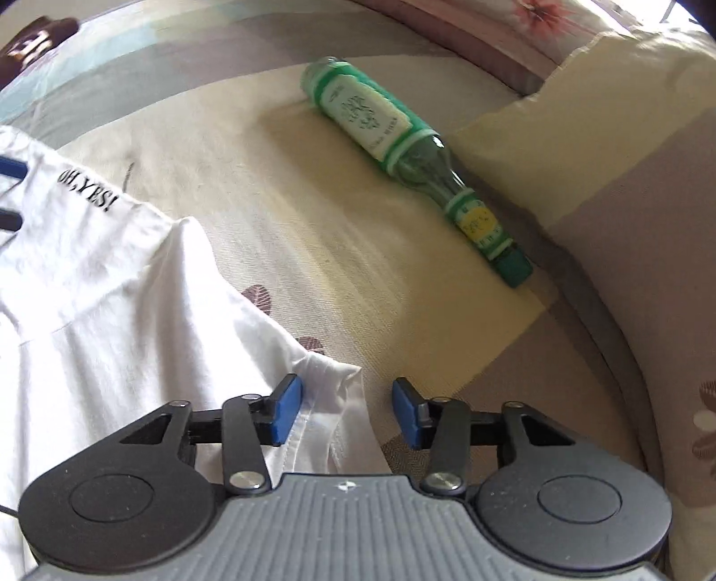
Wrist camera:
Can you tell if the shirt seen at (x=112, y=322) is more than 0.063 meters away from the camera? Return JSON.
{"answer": true}
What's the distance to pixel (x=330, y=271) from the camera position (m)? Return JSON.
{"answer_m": 0.172}
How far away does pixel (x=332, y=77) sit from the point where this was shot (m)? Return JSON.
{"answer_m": 0.214}
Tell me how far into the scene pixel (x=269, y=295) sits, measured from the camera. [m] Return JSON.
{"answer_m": 0.160}
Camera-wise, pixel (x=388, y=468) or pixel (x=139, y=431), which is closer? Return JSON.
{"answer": "pixel (x=139, y=431)"}
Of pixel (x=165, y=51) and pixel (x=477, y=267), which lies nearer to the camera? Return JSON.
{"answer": "pixel (x=477, y=267)"}
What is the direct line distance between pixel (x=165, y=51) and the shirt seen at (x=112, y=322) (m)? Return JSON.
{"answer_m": 0.360}
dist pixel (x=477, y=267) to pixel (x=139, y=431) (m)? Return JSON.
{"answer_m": 0.186}
